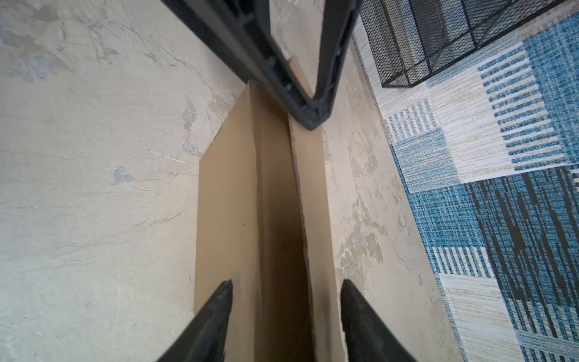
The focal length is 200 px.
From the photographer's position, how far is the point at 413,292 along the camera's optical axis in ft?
1.44

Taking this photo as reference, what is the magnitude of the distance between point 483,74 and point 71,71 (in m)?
0.63

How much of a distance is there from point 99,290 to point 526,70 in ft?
2.17

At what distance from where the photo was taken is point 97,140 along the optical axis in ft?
0.63

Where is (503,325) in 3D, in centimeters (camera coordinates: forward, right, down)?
(46.4, 49.6, 31.4)

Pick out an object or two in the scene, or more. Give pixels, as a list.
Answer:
- box (225, 204)

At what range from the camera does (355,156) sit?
421 millimetres

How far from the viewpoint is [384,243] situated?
1.364 feet

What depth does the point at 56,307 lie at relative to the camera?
0.512ft

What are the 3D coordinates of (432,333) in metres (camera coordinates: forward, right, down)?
(0.450, 0.325, 0.321)

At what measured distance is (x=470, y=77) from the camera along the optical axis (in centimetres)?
40.9

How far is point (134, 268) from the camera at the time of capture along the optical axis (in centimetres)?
18.7

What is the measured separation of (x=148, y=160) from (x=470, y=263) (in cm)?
67.2

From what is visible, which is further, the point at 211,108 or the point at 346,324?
the point at 211,108

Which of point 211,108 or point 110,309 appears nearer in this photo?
point 110,309

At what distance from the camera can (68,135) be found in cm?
18.0

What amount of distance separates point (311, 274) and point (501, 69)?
532mm
